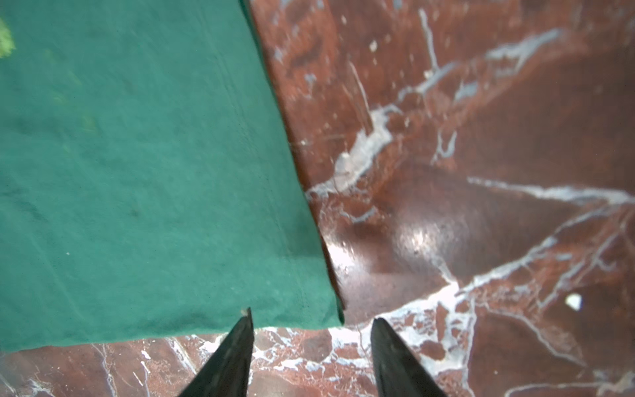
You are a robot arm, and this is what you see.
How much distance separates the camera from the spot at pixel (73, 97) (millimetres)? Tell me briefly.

The spot at pixel (73, 97) is at a depth of 122 millimetres.

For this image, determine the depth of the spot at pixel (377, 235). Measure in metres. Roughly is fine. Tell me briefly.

Measured from the camera, the spot at pixel (377, 235) is 0.11 metres away.

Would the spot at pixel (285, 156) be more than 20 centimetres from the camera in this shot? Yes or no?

No

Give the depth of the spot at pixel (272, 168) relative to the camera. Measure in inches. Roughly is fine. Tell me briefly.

The spot at pixel (272, 168) lies at roughly 4 inches from the camera.

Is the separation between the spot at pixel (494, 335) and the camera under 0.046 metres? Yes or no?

No

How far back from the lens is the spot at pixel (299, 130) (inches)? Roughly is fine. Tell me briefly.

The camera is separated from the spot at pixel (299, 130) by 4 inches.

